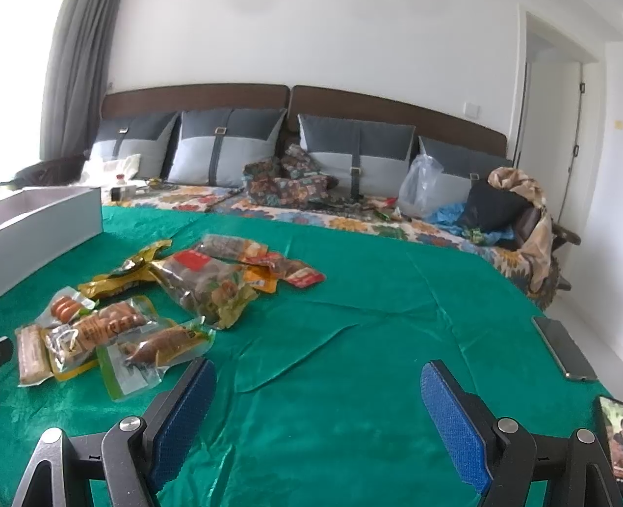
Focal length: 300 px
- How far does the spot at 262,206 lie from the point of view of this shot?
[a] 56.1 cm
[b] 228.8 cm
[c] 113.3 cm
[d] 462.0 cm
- c
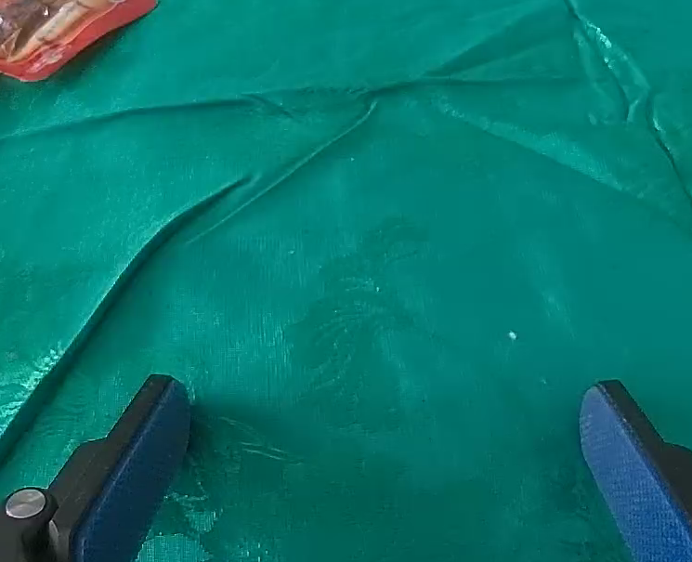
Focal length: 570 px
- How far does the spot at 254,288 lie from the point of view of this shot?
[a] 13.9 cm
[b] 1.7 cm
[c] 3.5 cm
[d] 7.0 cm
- a
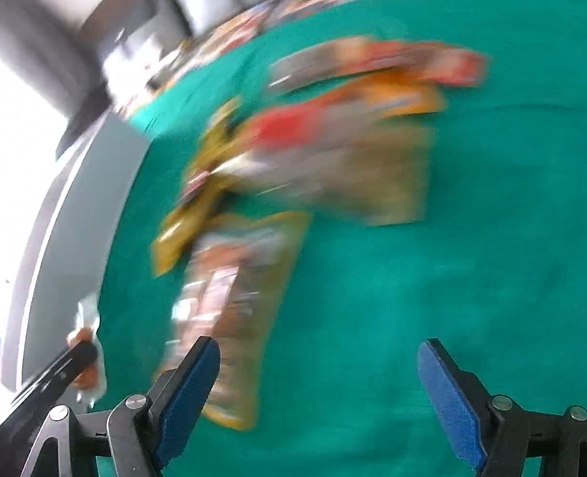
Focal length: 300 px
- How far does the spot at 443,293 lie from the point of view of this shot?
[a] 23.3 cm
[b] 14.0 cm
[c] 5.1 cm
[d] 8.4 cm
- b
